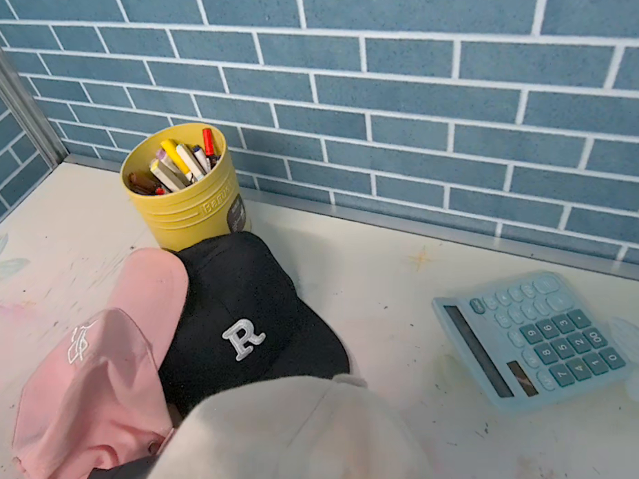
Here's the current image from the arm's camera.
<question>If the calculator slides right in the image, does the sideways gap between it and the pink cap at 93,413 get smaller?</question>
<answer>no</answer>
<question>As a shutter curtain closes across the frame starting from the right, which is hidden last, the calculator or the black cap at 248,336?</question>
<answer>the black cap</answer>
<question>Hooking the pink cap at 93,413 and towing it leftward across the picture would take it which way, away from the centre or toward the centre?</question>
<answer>away from the centre</answer>
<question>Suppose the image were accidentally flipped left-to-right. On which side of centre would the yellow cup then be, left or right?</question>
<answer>right</answer>
